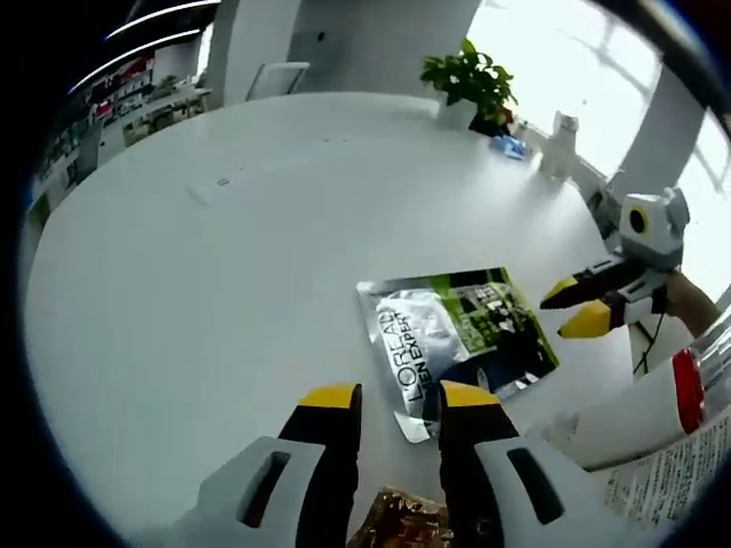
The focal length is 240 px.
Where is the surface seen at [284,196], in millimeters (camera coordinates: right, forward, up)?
(-112, 232, 89)

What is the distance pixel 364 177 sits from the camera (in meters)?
0.294

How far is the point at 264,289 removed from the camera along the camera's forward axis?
159mm

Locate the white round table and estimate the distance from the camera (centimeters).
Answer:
(230, 262), 16.5 centimeters

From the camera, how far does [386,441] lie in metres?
0.117

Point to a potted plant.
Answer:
(468,80)

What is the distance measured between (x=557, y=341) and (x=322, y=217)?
0.267 m

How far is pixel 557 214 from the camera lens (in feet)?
1.458

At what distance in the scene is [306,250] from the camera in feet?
0.630

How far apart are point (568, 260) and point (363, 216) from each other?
0.322 meters

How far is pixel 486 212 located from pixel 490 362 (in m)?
0.230

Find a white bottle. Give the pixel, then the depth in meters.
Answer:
[561, 143], 0.572 meters

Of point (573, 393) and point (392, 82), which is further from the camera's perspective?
point (392, 82)

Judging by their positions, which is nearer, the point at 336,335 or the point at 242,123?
the point at 336,335

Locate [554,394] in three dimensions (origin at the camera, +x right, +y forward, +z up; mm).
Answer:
(143, 156, -99)

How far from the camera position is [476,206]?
1.057 feet

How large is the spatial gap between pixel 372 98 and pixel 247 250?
0.978 metres

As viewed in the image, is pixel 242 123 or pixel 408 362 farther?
pixel 242 123

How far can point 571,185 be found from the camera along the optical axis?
2.781ft

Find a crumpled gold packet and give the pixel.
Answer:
(395, 532)

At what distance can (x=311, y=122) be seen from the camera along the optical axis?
1.390ft
